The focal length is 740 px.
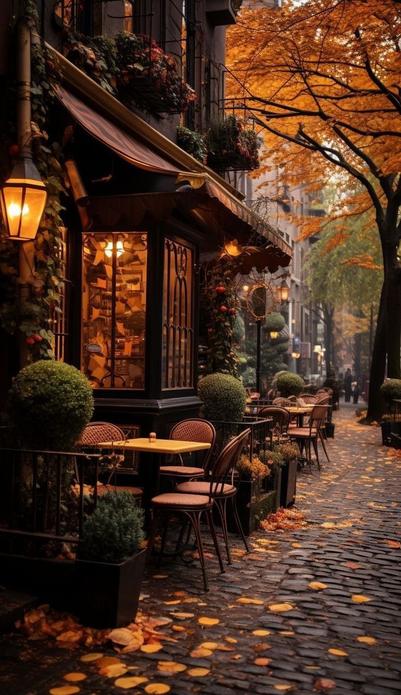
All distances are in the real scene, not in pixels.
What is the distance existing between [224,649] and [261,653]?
25 centimetres

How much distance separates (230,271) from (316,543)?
615 centimetres

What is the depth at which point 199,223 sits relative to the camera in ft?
35.9

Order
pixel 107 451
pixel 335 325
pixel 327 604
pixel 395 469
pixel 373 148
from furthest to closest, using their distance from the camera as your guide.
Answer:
pixel 335 325, pixel 373 148, pixel 395 469, pixel 107 451, pixel 327 604

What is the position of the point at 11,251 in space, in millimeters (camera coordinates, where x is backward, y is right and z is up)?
(-6562, -1676, 849)

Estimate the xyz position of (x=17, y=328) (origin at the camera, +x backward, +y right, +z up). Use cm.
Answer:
(-648, -161, 17)

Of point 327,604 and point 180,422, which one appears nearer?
point 327,604

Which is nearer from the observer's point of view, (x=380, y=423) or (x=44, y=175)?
(x=44, y=175)

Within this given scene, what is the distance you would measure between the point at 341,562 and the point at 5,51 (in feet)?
19.1

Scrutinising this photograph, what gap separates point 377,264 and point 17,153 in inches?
1223

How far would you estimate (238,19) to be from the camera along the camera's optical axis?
56.7ft

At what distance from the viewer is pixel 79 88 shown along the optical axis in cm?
787

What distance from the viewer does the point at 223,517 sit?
740 centimetres

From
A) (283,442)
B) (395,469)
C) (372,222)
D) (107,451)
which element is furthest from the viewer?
(372,222)

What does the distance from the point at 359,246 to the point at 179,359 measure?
112 ft

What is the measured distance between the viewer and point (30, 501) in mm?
6145

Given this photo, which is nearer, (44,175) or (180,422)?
(44,175)

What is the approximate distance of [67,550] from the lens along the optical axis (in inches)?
229

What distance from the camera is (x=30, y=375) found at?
19.8ft

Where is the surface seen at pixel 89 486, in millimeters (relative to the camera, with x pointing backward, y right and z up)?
(-7215, -1082, -1354)

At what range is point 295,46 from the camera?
16.9 meters

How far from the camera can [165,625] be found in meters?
5.41

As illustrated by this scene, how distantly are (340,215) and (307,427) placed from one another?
1198 centimetres
